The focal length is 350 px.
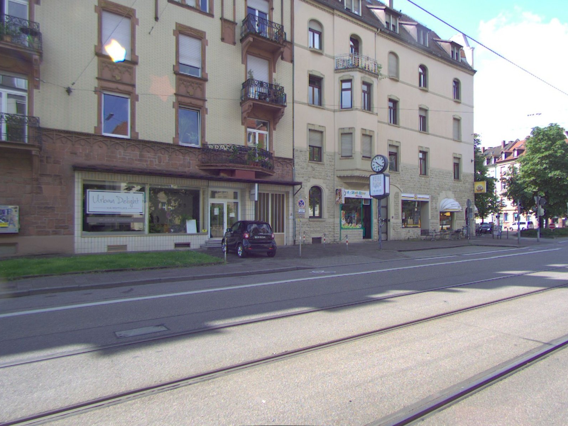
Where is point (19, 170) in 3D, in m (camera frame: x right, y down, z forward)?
(-10.52, -1.61, 13.86)

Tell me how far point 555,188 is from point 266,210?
132 ft

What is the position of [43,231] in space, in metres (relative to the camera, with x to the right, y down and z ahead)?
(-9.83, 0.72, 14.26)

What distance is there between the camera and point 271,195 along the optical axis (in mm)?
20844

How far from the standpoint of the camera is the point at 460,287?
797 cm

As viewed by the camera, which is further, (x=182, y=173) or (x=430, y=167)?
(x=430, y=167)

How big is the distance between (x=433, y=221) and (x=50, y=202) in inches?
1064

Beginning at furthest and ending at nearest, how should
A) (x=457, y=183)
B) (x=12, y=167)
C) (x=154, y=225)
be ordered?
(x=457, y=183) > (x=154, y=225) > (x=12, y=167)

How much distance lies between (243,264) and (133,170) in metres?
7.48

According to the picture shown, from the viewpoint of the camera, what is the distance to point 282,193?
21191mm

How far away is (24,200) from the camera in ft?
45.8

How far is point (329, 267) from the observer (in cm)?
1215

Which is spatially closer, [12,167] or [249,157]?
[12,167]

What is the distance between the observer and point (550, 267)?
11419 mm

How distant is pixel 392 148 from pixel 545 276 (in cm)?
1884

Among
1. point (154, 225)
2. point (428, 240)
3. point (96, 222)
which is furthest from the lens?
point (428, 240)

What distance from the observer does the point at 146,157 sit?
16568mm

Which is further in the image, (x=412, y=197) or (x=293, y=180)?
(x=412, y=197)

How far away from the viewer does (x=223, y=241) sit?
16316 millimetres

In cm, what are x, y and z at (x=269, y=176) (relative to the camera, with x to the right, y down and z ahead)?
(-82, -205, 2048)

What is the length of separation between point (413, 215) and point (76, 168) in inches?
1013

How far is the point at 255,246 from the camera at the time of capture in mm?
14819

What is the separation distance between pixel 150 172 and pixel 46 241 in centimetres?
506
